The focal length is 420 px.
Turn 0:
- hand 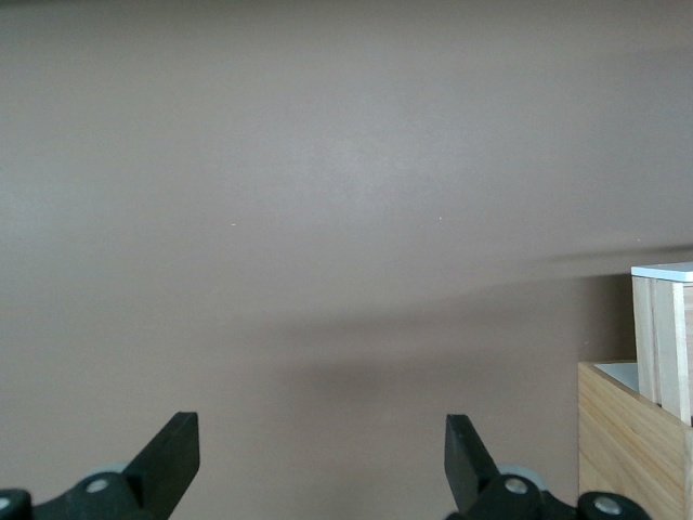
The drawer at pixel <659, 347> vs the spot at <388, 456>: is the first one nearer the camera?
yes

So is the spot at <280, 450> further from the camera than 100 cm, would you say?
no

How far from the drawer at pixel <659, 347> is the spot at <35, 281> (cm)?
78.1

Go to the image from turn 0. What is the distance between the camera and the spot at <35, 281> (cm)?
58.6

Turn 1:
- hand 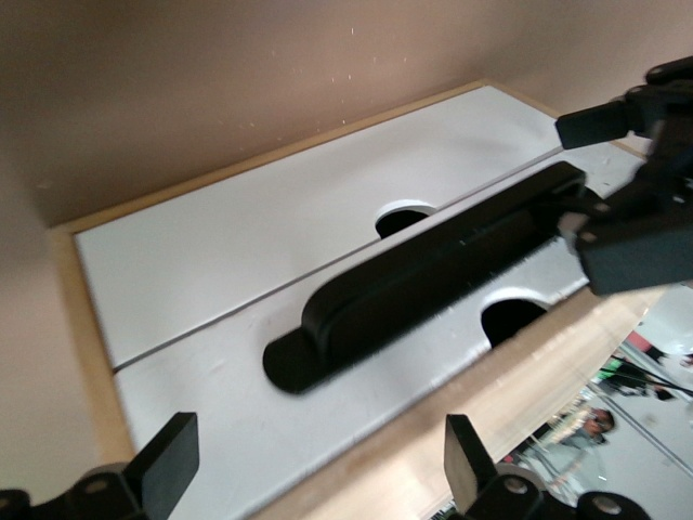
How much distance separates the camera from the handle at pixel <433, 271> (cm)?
20.2

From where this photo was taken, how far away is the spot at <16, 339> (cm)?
25.6

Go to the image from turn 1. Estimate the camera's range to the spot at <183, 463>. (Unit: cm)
13.7

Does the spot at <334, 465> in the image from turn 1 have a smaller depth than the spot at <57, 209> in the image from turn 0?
yes

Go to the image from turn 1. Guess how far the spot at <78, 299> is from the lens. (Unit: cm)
20.3

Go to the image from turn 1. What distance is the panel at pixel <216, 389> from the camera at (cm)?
18.0

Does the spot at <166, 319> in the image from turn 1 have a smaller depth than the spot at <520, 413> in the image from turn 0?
yes

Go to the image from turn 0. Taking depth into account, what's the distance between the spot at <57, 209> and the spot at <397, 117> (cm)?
48.2

